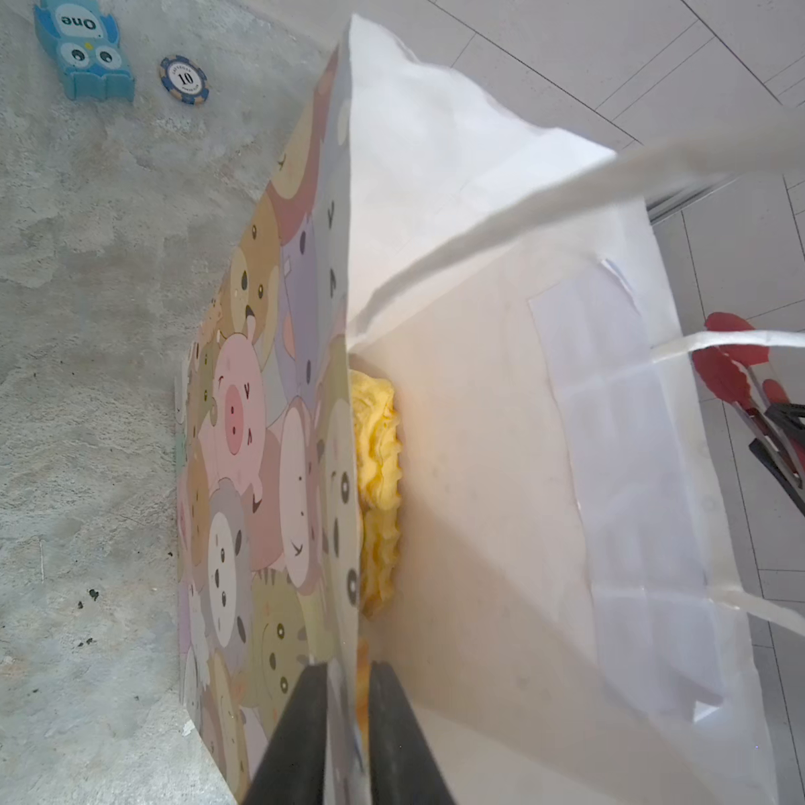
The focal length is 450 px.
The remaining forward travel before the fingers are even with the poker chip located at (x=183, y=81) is 39 cm.
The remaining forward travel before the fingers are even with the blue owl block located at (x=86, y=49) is 35 cm.
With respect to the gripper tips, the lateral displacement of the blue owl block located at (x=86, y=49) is 19 cm to the left.
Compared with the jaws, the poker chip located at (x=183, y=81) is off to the left.
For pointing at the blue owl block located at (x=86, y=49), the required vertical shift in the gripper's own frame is up.
